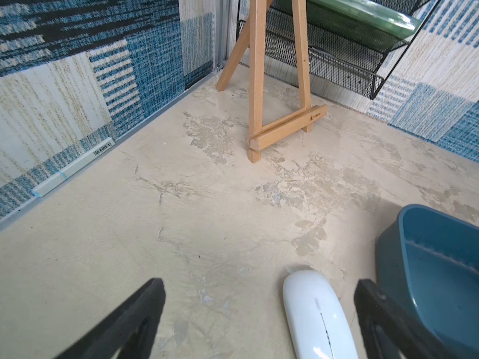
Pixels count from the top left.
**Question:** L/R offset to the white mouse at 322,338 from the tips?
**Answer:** 57 mm to the right

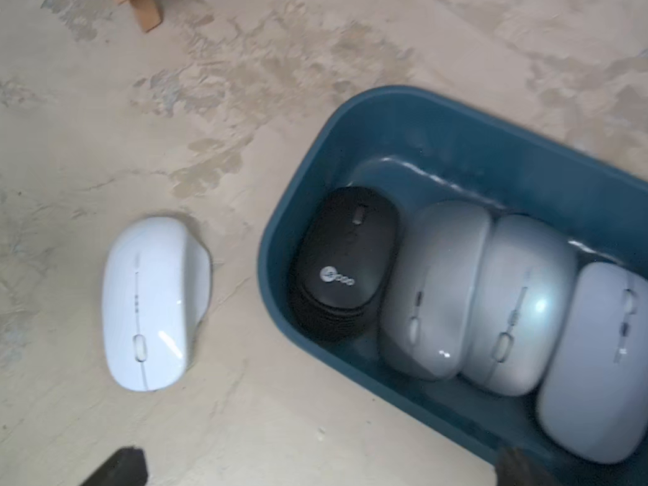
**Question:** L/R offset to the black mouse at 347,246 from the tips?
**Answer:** 17 mm to the right

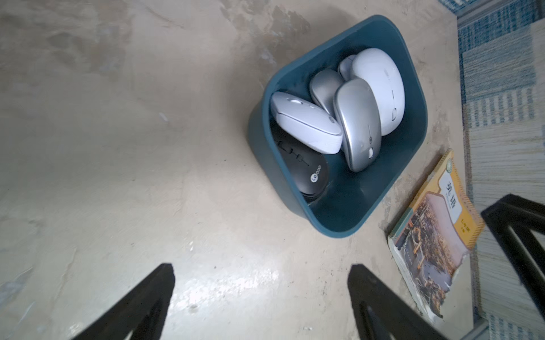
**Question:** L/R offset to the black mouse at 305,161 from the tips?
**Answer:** 45 mm to the right

